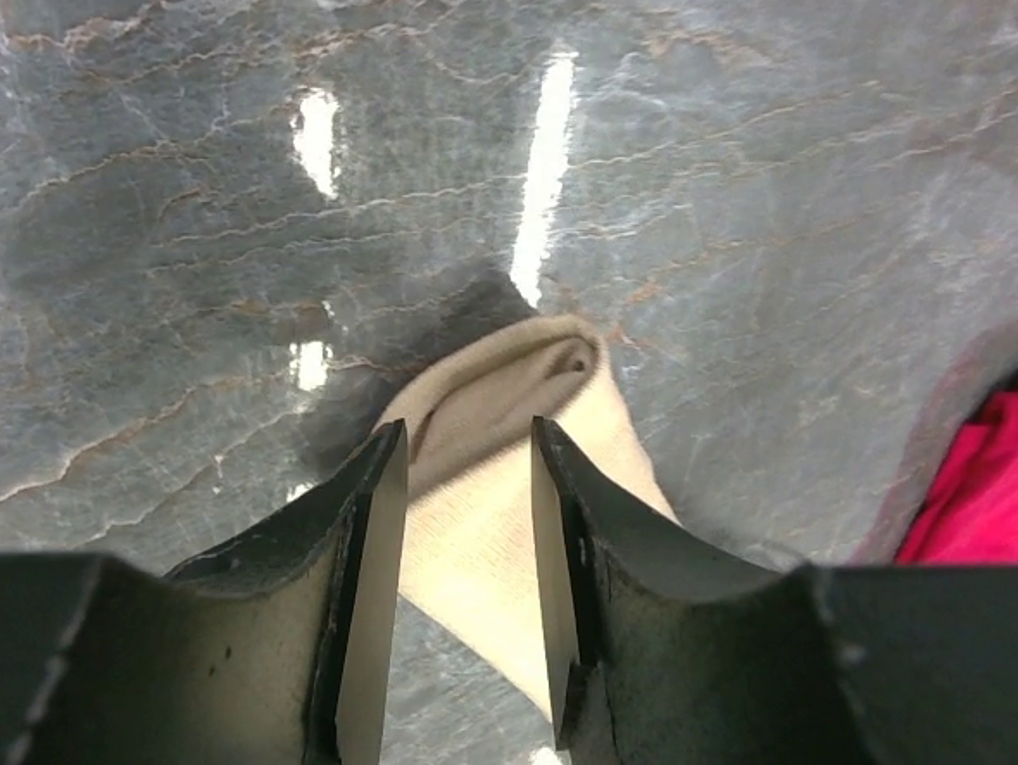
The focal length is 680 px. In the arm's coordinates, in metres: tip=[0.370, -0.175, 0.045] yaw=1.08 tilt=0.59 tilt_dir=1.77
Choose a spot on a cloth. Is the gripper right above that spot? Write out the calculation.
Cloth: pixel (468, 410)
Where the gripper would land: (405, 364)
Offset right in the picture ≈ 0.013 m
Offset up in the picture ≈ -0.012 m
Picture right, in the arm's axes = (cos(yaw), sin(yaw)) = (cos(1.08), sin(1.08)) = (0.471, 0.882)
Picture up, in the arm's axes = (-sin(yaw), cos(yaw)) = (-0.882, 0.471)
Move = offset right · picture right + offset up · picture up = 0.013 · (0.471, 0.882) + (-0.012) · (-0.882, 0.471) = (0.017, 0.006) m
New position = tip + move = (0.370, -0.175) + (0.017, 0.006) = (0.387, -0.169) m
Distance to move = √(0.017² + 0.006²) = 0.018 m
Lined up (within 0.02 m)? 0.018 < 0.02, so yes
